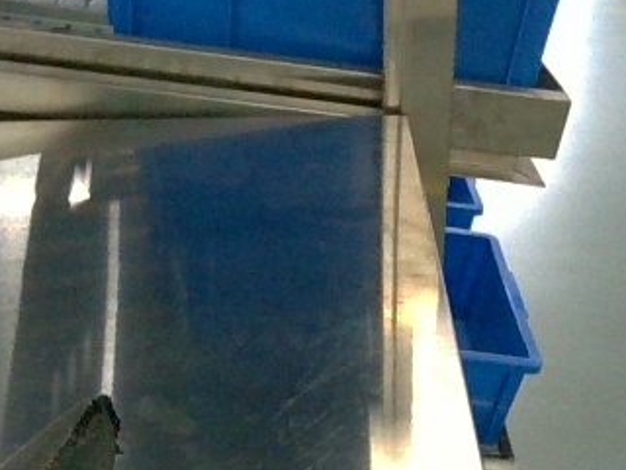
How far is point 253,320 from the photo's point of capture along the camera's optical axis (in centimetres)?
47.0

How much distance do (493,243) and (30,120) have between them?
2.707 feet

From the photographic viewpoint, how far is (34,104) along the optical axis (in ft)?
2.53

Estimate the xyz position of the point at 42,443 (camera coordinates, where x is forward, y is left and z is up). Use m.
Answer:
(0.089, 0.030, -0.023)

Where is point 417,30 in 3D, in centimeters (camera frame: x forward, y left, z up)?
(70.4, -9.5, 18.6)

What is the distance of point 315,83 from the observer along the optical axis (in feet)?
2.56

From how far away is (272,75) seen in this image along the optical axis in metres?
0.78

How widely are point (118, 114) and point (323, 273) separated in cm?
35.8

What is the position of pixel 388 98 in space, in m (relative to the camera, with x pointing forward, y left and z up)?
(0.745, -0.073, 0.130)

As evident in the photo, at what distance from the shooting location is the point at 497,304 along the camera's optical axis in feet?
4.13

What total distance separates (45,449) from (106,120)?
0.70 meters

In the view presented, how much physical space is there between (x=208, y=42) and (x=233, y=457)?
0.55 m

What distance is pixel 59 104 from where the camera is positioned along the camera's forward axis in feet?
2.53

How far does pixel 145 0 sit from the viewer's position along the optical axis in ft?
2.66

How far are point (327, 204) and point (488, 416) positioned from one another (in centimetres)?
62.7

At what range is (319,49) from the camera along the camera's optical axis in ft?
2.68

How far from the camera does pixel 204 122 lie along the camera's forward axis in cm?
74.6

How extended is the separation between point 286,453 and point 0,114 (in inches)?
21.66
